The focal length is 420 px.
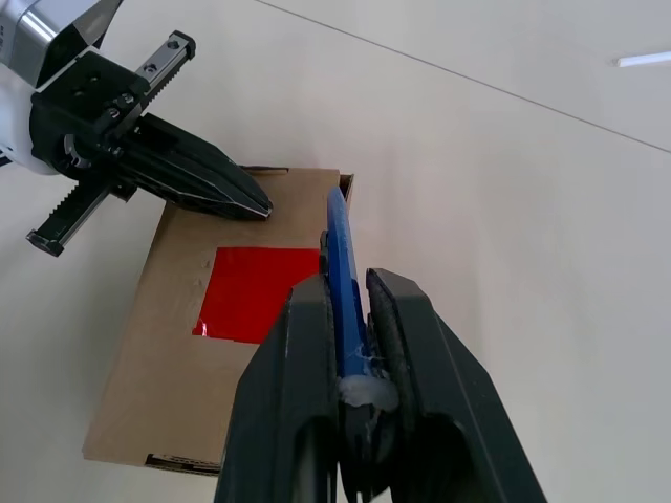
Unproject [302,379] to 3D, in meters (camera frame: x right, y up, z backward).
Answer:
(-0.003, -0.019, -0.060)

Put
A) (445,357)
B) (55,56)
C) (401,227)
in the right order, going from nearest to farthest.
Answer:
(445,357)
(55,56)
(401,227)

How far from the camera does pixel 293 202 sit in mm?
198

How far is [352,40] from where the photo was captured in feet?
1.170

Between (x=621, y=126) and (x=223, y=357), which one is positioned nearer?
(x=223, y=357)

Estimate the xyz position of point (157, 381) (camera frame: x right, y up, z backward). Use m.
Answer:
(-0.065, -0.052, -0.161)

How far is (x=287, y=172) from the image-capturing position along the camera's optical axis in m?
0.208

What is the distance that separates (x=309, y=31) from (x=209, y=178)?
247 mm

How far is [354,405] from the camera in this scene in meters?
0.060

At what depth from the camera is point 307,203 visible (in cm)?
19.7

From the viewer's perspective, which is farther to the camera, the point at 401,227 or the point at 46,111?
the point at 401,227

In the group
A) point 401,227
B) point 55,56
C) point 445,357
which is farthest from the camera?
point 401,227

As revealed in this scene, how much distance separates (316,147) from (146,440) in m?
0.218

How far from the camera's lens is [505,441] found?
55 millimetres

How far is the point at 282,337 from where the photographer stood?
6.9 cm

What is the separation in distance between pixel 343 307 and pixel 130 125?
0.479ft

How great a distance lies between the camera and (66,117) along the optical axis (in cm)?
16.1

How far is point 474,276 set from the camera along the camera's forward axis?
0.246 metres

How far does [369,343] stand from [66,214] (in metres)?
0.159

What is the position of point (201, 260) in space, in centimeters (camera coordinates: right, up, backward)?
(-5.6, -0.6, -18.7)

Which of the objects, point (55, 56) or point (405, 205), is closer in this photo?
point (55, 56)

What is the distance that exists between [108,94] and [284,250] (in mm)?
94
